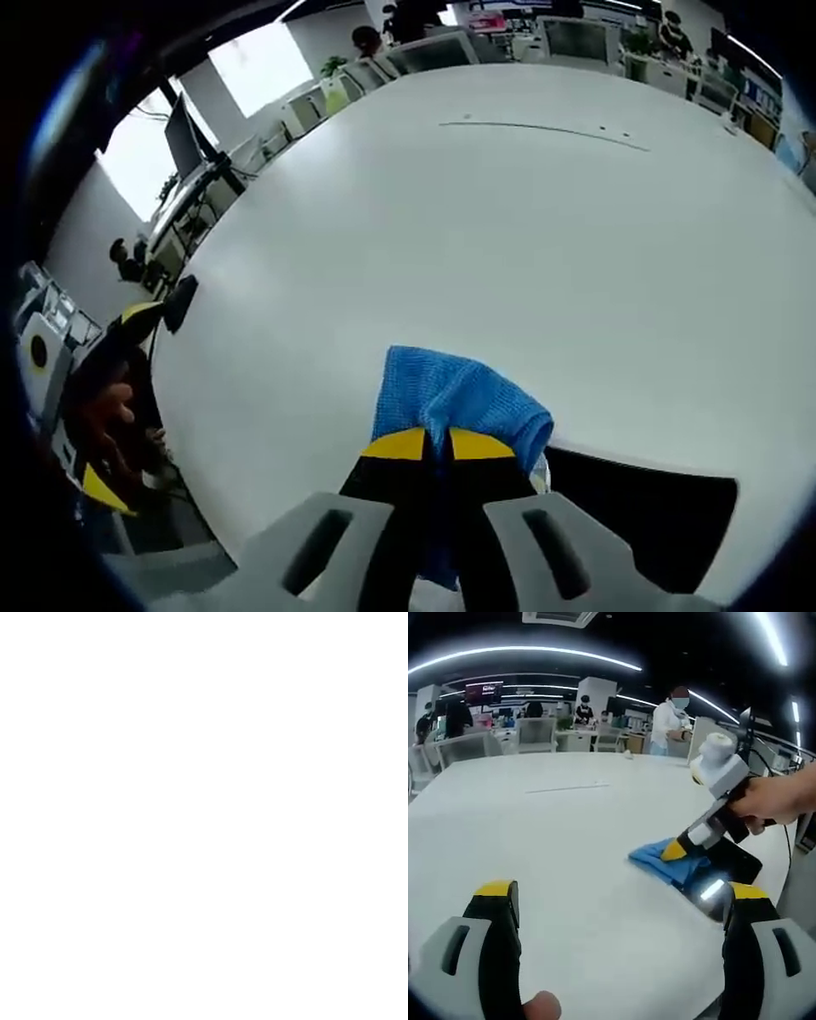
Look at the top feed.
measured depth of the blue cleaning cloth at 456,396 (cm) ... 11.1
d(the white table at 510,229, the blue cleaning cloth at 456,396) (cm) ... 13.8
which farther the white table at 510,229 or pixel 571,287 ... white table at 510,229
estimated depth of pixel 275,451 (cm) ... 15.6
depth separation pixel 504,503 to pixel 367,408 (cm) ... 9.9
distance camera to pixel 613,422 (cm) ... 10.7
direct distance pixel 275,451–pixel 504,503 (cm) ... 17.1
